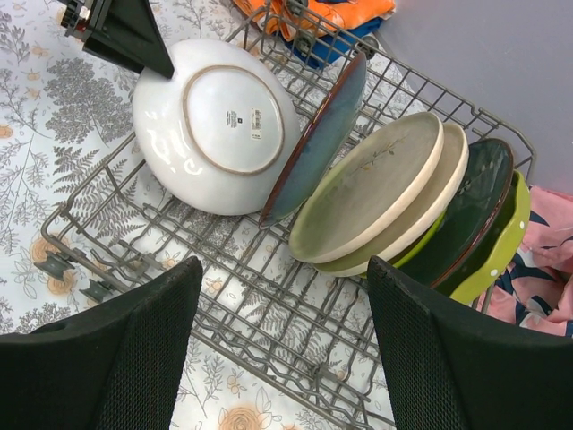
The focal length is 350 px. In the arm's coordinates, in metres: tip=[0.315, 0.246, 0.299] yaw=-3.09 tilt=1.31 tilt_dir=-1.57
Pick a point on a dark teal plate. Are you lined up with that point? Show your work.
Dark teal plate: pixel (331, 125)
Where the gripper would land if lowered vertically: (238, 336)
Error right in the picture ≈ 0.057 m
Error up in the picture ≈ 0.153 m
Picture right, in the arm's axes = (cos(yaw), sin(yaw)) = (cos(-3.09), sin(-3.09)) = (-0.999, -0.052)
Picture up, in the arm's axes = (-sin(yaw), cos(yaw)) = (0.052, -0.999)
Move = error right × picture right + error up × picture up = 0.057 × (-0.999, -0.052) + 0.153 × (0.052, -0.999) = (-0.049, -0.156) m
New position = tip + move = (0.315, 0.246) + (-0.049, -0.156) = (0.266, 0.090) m
Distance to move = √((-0.049)² + (-0.156)²) = 0.164 m
Lined up (within 0.02 m)? 0.164 ≥ 0.02, so no
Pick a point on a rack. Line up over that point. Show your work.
Rack: pixel (291, 322)
Where the gripper would land if lowered vertically: (238, 336)
Error right in the picture ≈ 0.062 m
Error up in the picture ≈ 0.018 m
Picture right, in the arm's axes = (cos(yaw), sin(yaw)) = (cos(-3.09), sin(-3.09)) = (-0.999, -0.052)
Picture up, in the arm's axes = (-sin(yaw), cos(yaw)) = (0.052, -0.999)
Move = error right × picture right + error up × picture up = 0.062 × (-0.999, -0.052) + 0.018 × (0.052, -0.999) = (-0.061, -0.021) m
New position = tip + move = (0.315, 0.246) + (-0.061, -0.021) = (0.254, 0.225) m
Distance to move = √((-0.061)² + (-0.021)²) = 0.065 m
Lined up already (within 0.02 m)? 0.065 ≥ 0.02, so no
